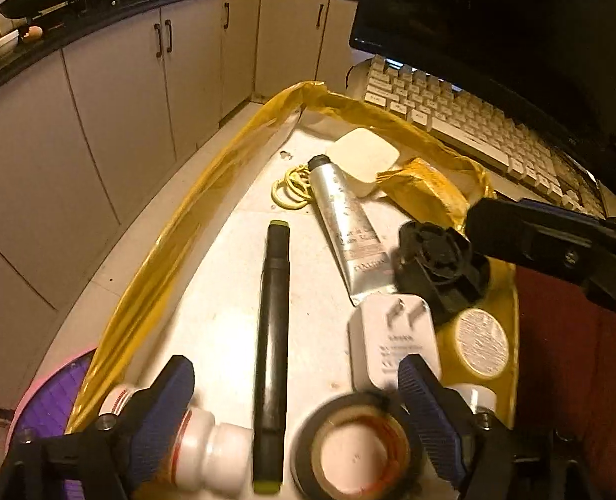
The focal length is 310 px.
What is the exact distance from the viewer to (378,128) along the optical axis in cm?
24.7

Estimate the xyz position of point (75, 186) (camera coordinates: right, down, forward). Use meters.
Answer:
(-0.646, -0.195, 0.676)

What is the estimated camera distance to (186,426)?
0.089 metres

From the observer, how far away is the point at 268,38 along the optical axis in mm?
1320

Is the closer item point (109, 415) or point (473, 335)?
point (109, 415)

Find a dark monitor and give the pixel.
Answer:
[486, 13]

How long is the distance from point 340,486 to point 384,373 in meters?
0.060

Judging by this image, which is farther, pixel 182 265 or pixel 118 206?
pixel 118 206

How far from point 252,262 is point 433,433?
132mm

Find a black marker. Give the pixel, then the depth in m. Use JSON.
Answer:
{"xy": [273, 347], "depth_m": 0.137}

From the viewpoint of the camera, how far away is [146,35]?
26.46 inches

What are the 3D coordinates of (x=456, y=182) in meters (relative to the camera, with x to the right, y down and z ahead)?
(0.136, -0.064, 0.256)

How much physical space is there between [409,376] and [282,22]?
1.654m

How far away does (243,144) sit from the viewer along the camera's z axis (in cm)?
17.7

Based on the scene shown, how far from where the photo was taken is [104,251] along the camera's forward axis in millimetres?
903

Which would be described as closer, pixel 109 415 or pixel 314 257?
pixel 109 415

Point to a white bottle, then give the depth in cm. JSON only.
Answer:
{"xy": [211, 452], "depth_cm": 8.7}

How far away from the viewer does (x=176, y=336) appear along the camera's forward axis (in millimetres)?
141

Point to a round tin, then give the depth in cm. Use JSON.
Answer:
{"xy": [481, 342], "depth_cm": 13.7}

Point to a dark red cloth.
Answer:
[576, 347]

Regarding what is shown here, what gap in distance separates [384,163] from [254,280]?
13.7 cm

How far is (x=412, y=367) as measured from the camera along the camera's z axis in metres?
0.100

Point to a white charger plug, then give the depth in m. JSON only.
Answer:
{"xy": [391, 342], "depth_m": 0.137}
